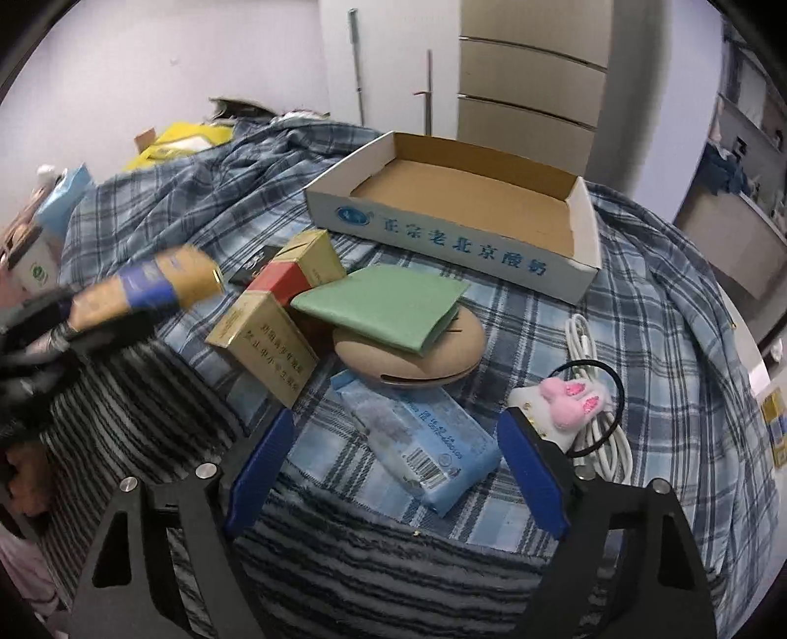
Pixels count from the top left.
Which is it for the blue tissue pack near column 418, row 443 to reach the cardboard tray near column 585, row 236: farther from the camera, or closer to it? farther
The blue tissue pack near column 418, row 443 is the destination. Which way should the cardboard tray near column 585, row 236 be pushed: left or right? left
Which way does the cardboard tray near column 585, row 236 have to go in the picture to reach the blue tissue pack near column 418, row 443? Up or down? down
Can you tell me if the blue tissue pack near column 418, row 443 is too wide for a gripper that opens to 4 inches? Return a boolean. false
